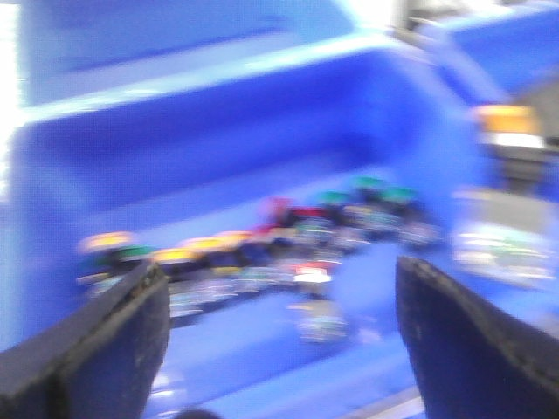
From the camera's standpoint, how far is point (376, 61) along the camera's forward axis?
0.502m

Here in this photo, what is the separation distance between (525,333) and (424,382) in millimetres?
32

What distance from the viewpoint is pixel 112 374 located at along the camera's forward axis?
0.266ft

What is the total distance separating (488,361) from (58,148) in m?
0.468

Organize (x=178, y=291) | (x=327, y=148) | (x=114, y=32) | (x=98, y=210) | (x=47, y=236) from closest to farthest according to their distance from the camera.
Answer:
(x=47, y=236), (x=178, y=291), (x=98, y=210), (x=327, y=148), (x=114, y=32)

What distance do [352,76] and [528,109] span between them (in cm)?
33.4

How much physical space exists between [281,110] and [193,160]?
0.407 feet

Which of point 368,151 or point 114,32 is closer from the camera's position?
point 368,151

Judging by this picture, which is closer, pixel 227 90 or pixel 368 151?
pixel 227 90

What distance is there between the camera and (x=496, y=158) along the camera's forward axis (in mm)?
200

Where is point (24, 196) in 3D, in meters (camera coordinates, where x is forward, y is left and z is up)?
(0.373, 0.220, -0.006)

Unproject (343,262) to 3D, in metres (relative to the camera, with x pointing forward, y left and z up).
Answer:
(0.501, -0.074, -0.084)

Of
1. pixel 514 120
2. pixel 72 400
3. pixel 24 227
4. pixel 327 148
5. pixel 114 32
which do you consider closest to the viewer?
pixel 72 400

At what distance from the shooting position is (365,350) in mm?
283

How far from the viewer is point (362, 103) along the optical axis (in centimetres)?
54.6

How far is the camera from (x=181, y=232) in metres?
0.530

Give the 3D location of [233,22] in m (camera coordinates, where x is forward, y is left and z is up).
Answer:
(0.761, 0.082, 0.297)

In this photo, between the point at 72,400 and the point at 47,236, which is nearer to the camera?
the point at 72,400

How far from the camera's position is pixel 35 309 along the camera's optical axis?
33.1cm

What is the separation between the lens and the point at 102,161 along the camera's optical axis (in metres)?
0.483

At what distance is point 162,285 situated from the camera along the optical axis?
106 mm

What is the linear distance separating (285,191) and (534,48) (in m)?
0.379

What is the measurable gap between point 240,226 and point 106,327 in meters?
0.457
